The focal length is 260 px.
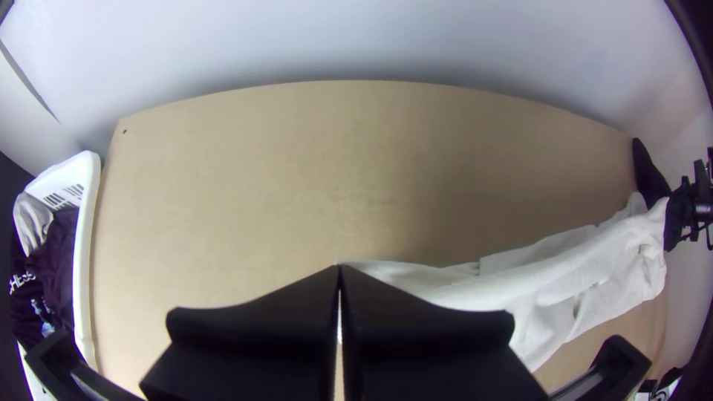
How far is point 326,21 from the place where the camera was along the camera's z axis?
0.279m

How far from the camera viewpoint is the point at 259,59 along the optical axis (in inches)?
12.86

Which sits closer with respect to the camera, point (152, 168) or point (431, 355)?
point (431, 355)

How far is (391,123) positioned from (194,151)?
0.649 feet

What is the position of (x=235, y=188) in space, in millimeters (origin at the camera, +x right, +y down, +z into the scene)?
(-90, -15, 211)

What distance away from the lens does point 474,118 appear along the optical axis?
0.827 feet

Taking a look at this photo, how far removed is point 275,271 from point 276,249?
0.70 inches

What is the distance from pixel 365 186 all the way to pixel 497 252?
138 millimetres

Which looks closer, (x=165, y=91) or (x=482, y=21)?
(x=482, y=21)

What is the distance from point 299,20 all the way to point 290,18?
0.041ft

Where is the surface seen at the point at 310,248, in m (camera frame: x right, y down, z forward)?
(-0.022, 0.034, 0.197)

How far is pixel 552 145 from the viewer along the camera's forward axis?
0.252m

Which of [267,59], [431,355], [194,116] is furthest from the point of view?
[267,59]

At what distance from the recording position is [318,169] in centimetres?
22.0

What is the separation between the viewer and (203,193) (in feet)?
0.683

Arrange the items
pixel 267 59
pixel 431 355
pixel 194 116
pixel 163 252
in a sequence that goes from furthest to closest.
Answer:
pixel 267 59
pixel 194 116
pixel 163 252
pixel 431 355

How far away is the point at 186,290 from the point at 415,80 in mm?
435

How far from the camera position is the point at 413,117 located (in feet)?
0.805

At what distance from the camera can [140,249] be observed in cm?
18.6

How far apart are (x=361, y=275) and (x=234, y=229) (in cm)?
14.5

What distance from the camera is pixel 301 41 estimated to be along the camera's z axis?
1.007ft

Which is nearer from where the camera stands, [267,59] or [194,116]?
[194,116]

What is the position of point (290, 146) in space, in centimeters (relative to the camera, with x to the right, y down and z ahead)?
(-4.4, -5.3, 22.7)
